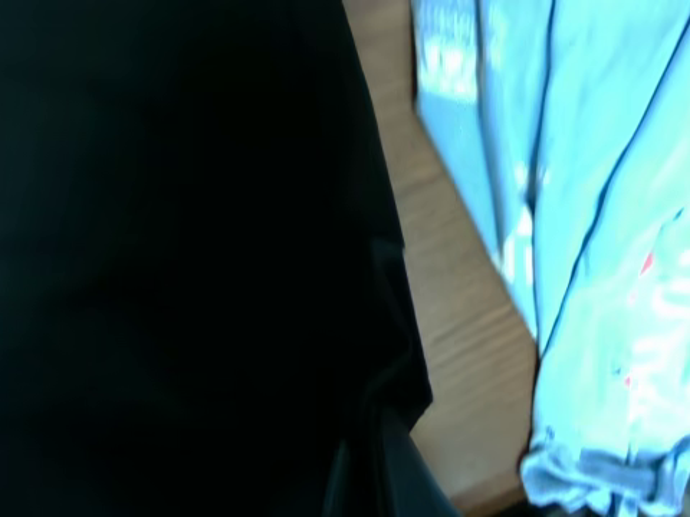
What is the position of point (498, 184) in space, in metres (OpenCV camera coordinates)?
(0.070, -0.034, 0.212)

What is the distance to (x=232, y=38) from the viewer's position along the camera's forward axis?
0.595 ft

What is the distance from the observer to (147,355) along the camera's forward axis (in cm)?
23.0

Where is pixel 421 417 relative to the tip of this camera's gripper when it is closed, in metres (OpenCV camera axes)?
(0.046, 0.065, 0.196)

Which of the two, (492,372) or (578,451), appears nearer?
(492,372)

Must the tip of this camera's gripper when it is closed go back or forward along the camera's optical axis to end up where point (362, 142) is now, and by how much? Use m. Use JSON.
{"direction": "forward", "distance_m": 0.111}

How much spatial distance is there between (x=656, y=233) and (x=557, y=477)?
0.658 feet

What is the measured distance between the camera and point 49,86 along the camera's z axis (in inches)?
6.93

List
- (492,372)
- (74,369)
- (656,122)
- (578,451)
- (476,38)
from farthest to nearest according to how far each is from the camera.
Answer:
(578,451)
(492,372)
(74,369)
(656,122)
(476,38)

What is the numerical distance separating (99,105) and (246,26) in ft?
0.213

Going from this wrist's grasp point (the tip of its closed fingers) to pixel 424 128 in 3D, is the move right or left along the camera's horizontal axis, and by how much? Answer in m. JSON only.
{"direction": "right", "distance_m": 0.032}

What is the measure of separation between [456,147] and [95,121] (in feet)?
0.487

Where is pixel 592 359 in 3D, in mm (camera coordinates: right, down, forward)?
(155, 63, 286)

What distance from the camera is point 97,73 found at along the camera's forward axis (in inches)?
6.99

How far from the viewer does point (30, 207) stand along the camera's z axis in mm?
192

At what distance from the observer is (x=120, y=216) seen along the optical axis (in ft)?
0.665

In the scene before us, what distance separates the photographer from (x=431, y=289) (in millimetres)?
245

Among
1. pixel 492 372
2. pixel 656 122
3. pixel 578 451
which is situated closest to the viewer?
pixel 656 122

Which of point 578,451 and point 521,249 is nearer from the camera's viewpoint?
point 521,249

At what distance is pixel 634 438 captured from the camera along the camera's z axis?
1.143ft

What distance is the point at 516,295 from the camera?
0.818ft

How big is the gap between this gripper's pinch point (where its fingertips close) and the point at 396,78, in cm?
14.5

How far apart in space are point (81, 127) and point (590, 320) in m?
0.272

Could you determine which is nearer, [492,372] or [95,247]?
[95,247]

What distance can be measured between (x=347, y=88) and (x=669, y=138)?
0.144m

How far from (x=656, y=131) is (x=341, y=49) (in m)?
0.141

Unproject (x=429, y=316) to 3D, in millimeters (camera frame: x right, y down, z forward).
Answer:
(46, 32, 254)
